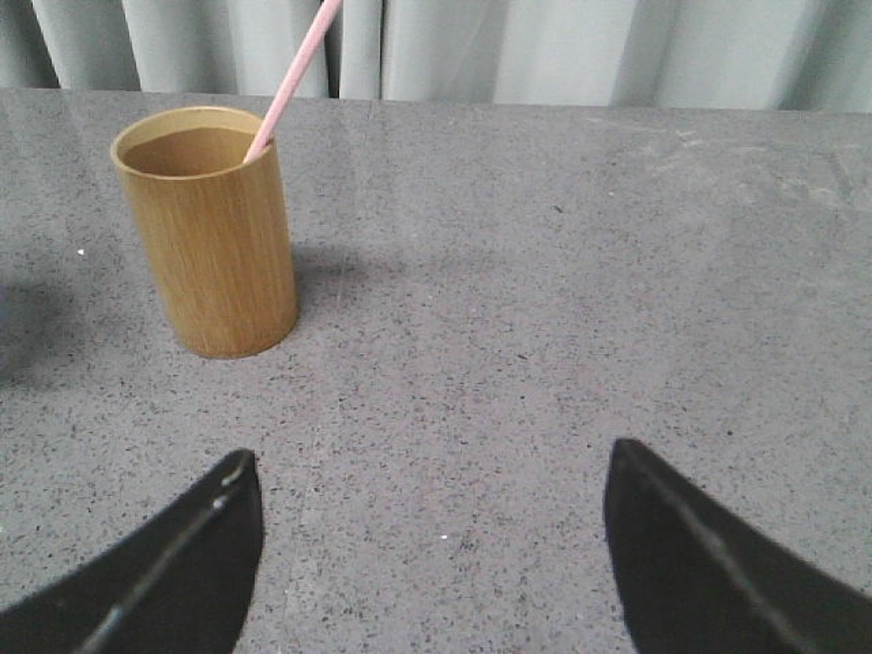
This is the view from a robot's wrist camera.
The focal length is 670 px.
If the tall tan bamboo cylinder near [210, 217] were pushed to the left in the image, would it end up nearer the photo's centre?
No
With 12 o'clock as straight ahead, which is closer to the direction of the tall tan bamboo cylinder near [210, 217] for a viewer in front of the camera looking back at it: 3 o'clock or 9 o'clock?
3 o'clock
